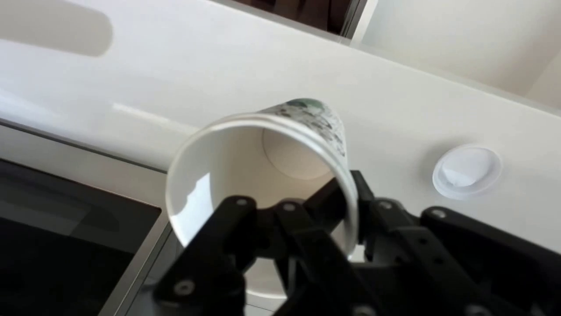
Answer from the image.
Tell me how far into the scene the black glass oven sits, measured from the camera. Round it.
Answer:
39cm
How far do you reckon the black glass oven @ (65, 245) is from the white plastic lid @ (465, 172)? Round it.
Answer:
53cm
